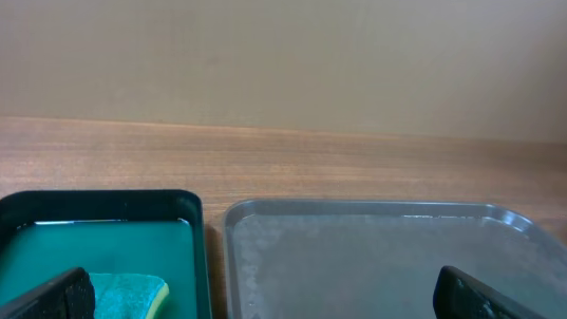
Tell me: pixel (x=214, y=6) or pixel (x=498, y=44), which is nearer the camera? pixel (x=214, y=6)
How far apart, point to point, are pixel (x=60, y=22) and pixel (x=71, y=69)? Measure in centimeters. approx. 6.7 centimetres
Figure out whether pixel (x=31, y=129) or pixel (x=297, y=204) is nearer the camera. pixel (x=297, y=204)
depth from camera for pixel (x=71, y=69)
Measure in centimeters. approx. 50.2 centimetres
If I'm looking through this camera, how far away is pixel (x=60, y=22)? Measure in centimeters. approx. 46.8 centimetres
